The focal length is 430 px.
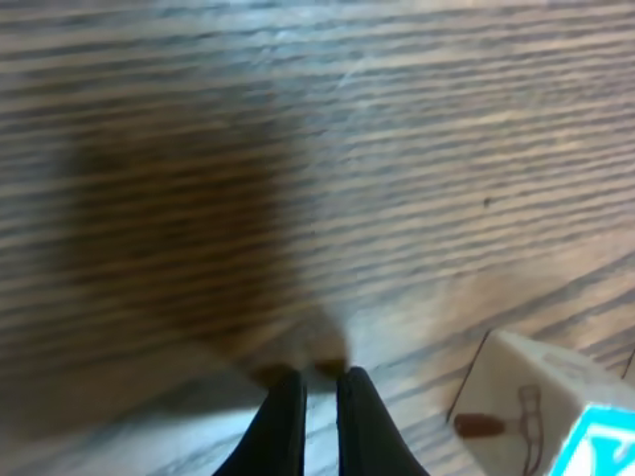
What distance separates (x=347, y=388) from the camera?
8.2 centimetres

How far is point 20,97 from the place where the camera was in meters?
0.072

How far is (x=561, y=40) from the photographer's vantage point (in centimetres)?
9.1

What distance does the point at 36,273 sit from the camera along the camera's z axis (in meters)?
0.080

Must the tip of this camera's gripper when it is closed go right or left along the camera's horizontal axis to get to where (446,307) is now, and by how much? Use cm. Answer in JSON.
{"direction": "right", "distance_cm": 3.2}

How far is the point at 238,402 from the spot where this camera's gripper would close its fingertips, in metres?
0.017

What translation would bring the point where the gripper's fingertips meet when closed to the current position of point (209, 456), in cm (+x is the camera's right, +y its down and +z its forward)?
(-2.4, 1.7, 0.4)

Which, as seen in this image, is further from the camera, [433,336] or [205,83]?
[433,336]

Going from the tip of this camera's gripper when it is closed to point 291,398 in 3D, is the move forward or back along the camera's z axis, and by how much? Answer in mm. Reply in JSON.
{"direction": "back", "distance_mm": 18}

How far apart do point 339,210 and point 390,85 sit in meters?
0.027

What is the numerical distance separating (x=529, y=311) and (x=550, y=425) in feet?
0.106

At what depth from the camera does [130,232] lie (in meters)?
0.082

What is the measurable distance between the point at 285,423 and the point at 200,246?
3.7 cm

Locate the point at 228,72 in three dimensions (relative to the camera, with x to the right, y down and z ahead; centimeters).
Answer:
(-1.6, -3.0, 7.8)

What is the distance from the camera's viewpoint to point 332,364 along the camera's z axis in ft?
0.327

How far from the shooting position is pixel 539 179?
99 millimetres

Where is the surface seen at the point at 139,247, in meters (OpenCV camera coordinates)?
(-0.034, 0.002, 0.083)

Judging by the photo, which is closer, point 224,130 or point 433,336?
point 224,130

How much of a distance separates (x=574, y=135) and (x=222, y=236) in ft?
0.269

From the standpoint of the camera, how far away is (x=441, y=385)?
109mm

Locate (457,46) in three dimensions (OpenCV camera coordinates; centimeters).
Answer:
(2.8, -3.8, 8.6)

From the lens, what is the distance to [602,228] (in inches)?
4.20

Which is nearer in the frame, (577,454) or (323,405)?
(577,454)

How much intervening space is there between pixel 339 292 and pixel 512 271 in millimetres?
44
